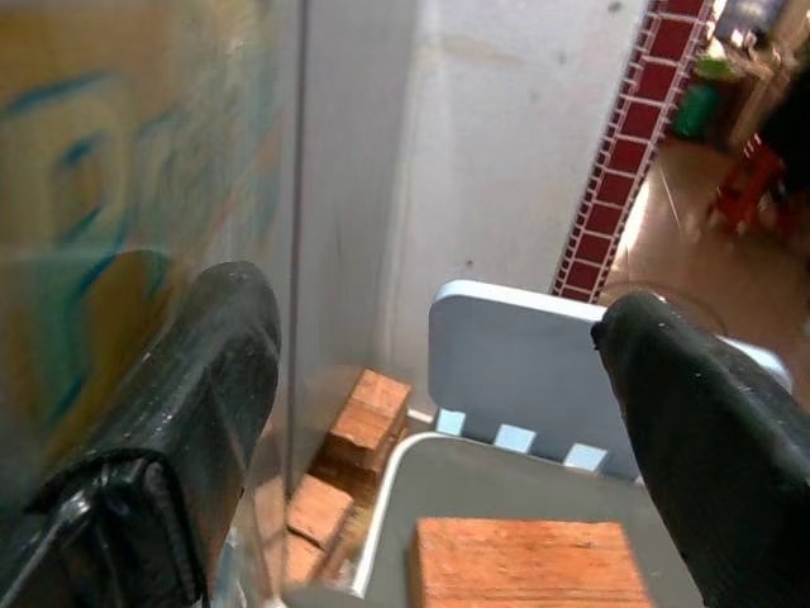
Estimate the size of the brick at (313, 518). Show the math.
Actual span ≈ 9.2 cm
Edges: (304, 536), (331, 486)
Apparent span = √((331 - 304)² + (536 - 486)²) = 57 px
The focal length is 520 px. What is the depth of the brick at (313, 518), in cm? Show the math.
Depth = focal length × actual span / apparent span = 520 × 9.2 / 57 = 83.9 cm
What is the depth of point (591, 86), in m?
0.75
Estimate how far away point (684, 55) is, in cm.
67.7
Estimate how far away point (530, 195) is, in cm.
86.2
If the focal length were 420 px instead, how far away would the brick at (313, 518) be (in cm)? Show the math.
Depth = focal length × actual span / apparent span = 420 × 9.2 / 57 = 67.8 cm
